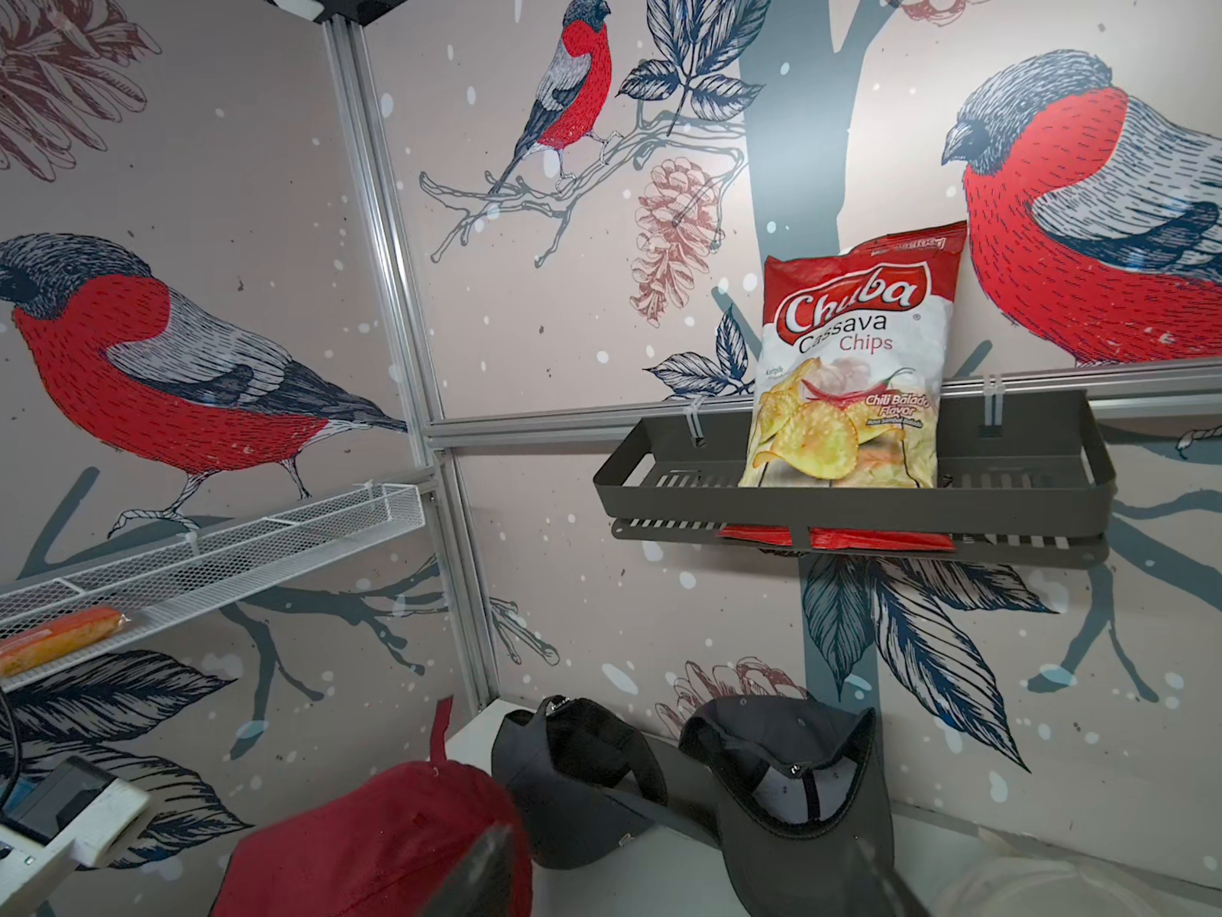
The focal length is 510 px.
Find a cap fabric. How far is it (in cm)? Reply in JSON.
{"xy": [794, 756], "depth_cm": 56.8}
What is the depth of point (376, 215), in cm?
72.4
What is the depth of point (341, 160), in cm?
69.9
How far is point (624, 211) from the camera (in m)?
0.604
